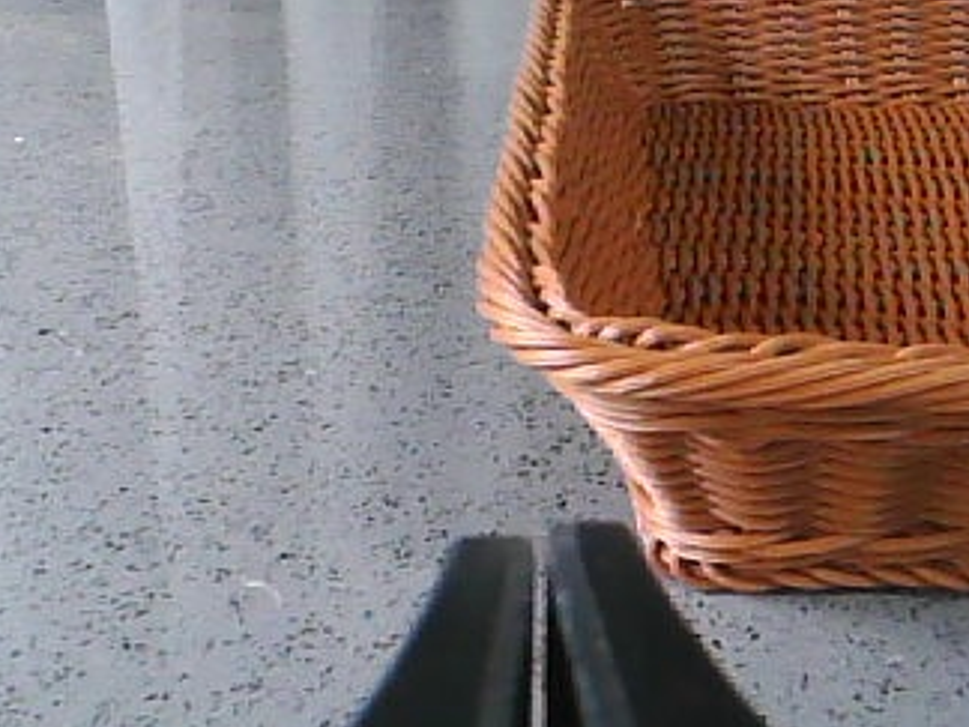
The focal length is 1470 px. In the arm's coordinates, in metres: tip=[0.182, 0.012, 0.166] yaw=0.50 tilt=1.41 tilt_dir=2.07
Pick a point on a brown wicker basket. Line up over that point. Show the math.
Brown wicker basket: pixel (925, 414)
Where the gripper would land: below the picture
Offset right in the picture ≈ 0.068 m
Offset up in the picture ≈ 0.123 m
Picture right, in the arm's axes = (cos(yaw), sin(yaw)) = (cos(0.50), sin(0.50)) = (0.878, 0.479)
Picture up, in the arm's axes = (-sin(yaw), cos(yaw)) = (-0.479, 0.878)
Move = offset right · picture right + offset up · picture up = 0.068 · (0.878, 0.479) + 0.123 · (-0.479, 0.878) = (0.001, 0.141) m
Target = tip + move = (0.182, 0.012) + (0.001, 0.141) = (0.183, 0.153) m
Distance to move = √(0.001² + 0.141²) = 0.141 m
Lined up to begin with (within 0.02 m)? 0.141 ≥ 0.02, so no
